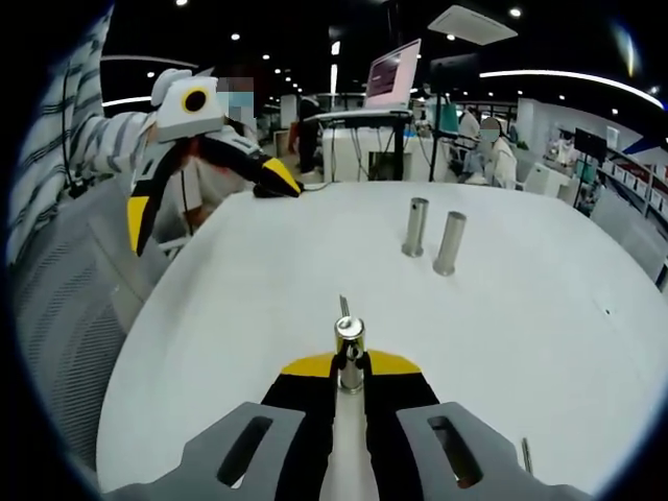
Q1. Which of the surface at 344,415 and the surface at 500,224 is at the front, depth-wise?
A1. The surface at 344,415

Q2. what is distance of the surface at 268,277 to the camera
Give it in centimetres.
A2. 21.7 cm

Q3. i need the depth for the surface at 310,331
Give it in centimetres.
A3. 16.3 cm

Q4. How much distance separates the camera from the surface at 452,238 (centimetres)?
A4. 19.4 cm

Q5. Distance of the surface at 399,159 from the lens (centimetres)?
A5. 74.0 cm

Q6. Can you tell if the surface at 517,252 is more than 20 cm away from the camera?
A6. Yes

Q7. The surface at 310,331 is how far from the surface at 452,238 (centimetres)?
A7. 15.2 cm

